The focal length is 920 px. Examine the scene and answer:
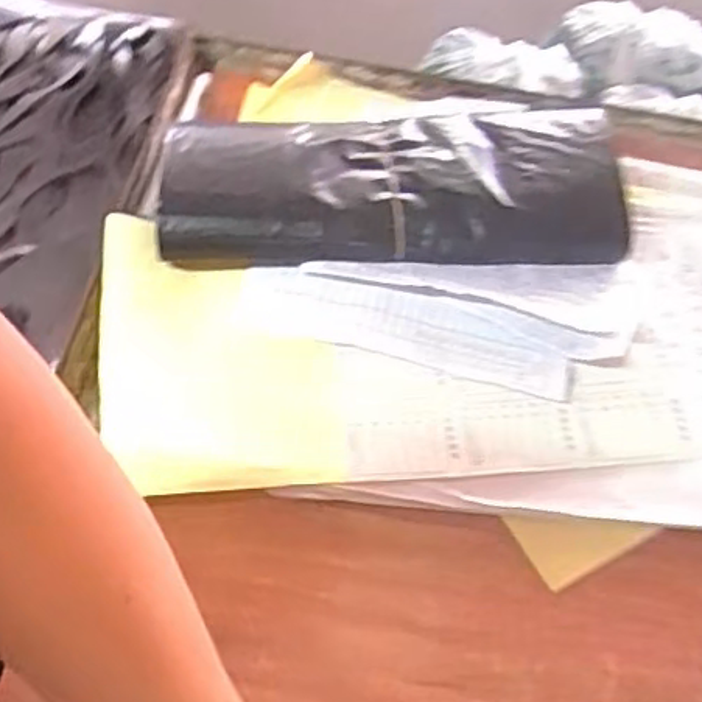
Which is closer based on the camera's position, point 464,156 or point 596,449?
point 596,449

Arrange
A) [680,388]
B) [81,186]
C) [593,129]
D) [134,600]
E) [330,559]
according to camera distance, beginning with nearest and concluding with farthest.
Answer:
1. [134,600]
2. [330,559]
3. [680,388]
4. [593,129]
5. [81,186]

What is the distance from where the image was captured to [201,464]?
0.52 metres

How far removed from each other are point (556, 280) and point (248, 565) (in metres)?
0.27

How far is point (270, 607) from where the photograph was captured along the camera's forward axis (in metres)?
0.50

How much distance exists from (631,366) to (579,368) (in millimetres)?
34

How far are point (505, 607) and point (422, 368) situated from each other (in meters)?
0.15

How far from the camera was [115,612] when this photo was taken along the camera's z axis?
315 mm

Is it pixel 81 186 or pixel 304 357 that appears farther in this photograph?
pixel 81 186

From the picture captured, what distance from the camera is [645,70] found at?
4.886 ft

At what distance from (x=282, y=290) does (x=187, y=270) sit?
6.4 cm

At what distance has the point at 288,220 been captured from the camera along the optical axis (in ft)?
1.88

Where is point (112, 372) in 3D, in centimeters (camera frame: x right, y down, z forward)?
(-14.1, 1.3, 54.2)

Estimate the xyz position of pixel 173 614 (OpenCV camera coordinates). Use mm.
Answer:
(-63, 94, 326)

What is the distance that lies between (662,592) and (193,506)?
0.26 m

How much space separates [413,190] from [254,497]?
219 millimetres

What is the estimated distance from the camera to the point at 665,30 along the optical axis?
1.44m

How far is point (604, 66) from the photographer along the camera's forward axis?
149.2 cm

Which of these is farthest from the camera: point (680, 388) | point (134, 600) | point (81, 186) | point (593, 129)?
point (81, 186)

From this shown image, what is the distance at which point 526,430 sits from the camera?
21.43 inches

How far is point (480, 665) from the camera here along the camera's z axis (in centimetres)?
48.3

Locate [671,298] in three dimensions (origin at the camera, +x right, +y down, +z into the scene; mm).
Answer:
(207, -34, 595)

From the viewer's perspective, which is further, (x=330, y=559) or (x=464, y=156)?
(x=464, y=156)
